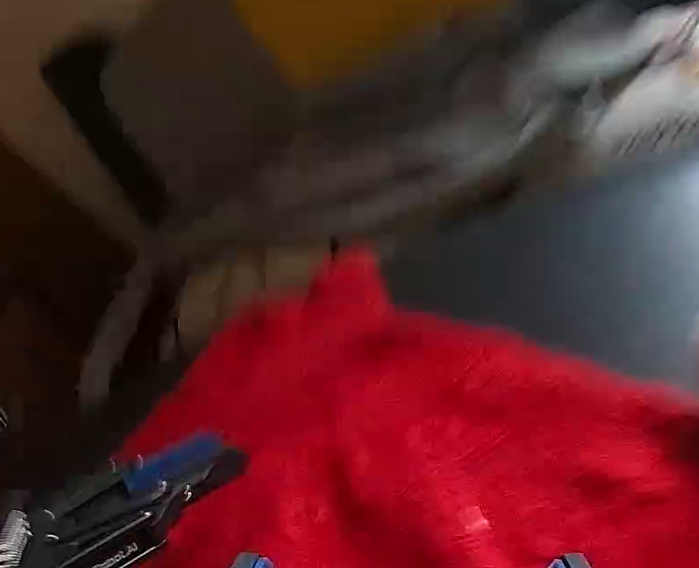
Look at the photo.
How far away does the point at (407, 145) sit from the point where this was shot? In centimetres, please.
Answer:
66.5 cm.
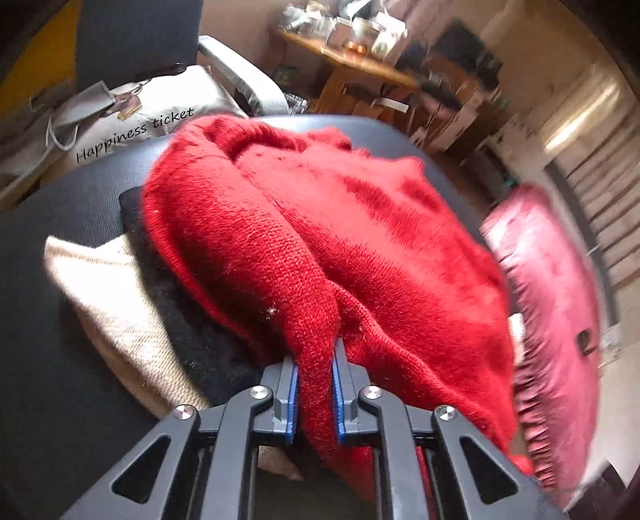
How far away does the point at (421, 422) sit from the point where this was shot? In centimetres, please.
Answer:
6.7 cm.
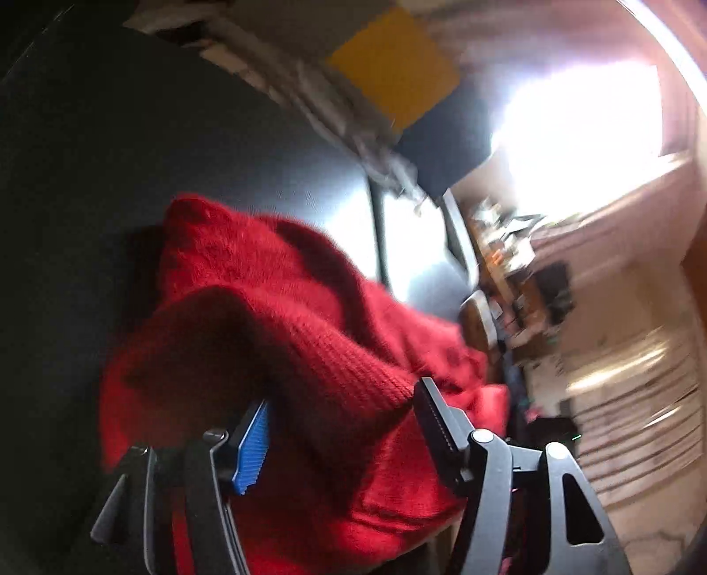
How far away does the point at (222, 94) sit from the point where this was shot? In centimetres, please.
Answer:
21.1 cm.
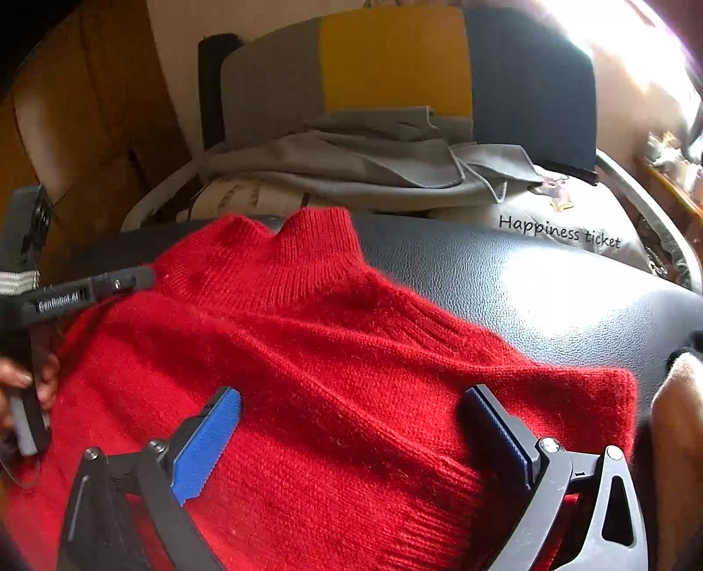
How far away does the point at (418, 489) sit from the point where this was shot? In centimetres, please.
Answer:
8.0 cm.
